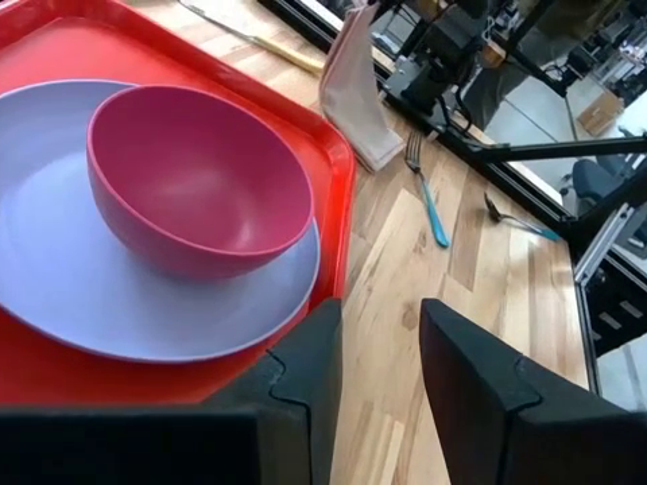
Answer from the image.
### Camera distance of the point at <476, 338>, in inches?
3.1 in

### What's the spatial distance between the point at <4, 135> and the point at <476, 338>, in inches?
13.7 in

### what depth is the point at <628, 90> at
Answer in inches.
184.9 in

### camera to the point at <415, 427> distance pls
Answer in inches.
13.9 in

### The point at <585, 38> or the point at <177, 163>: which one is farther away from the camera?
The point at <585, 38>

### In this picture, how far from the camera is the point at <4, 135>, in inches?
12.2 in

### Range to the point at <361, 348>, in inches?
14.8 in

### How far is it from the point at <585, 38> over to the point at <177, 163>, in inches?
65.6 in

